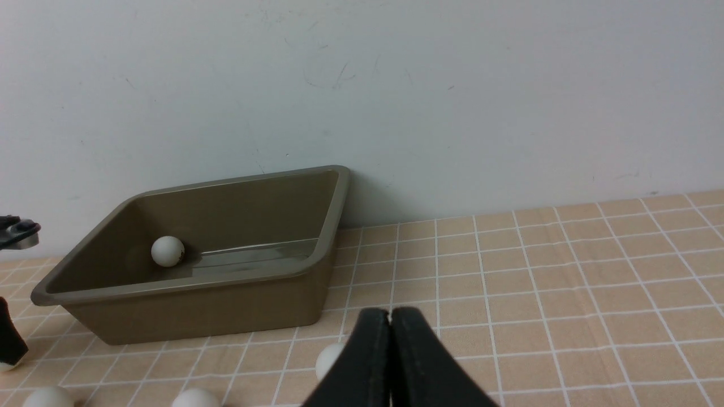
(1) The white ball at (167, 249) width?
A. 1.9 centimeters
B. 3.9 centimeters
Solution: B
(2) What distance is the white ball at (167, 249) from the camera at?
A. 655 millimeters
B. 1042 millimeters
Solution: A
